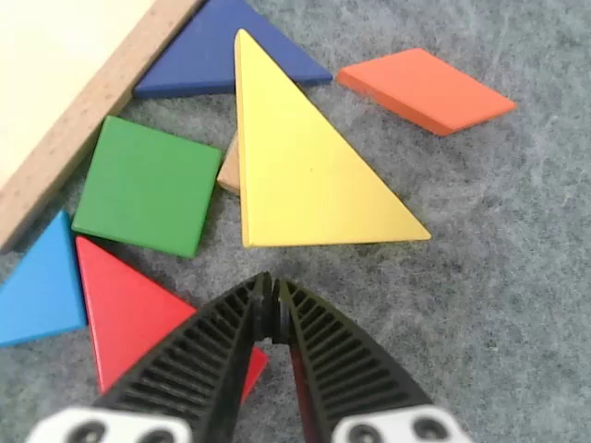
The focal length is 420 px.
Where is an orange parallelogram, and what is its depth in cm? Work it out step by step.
Location: (425, 88)
Endpoints: (410, 120), (443, 60)
Size in pixels = √((443 - 410)² + (120 - 60)²) = 68 px
Real size ≈ 2.6 cm
Distance = focal length × real size / size in pixels = 420 × 2.6 / 68 = 16.1 cm
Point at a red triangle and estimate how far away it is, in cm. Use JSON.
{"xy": [129, 313], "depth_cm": 12.1}
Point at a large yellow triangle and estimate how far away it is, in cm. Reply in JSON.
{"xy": [304, 166], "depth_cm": 13.3}
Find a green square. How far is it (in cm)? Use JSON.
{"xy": [149, 185], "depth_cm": 12.6}
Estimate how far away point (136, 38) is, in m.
0.13
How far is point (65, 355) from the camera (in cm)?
12.3
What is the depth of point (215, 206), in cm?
13.9
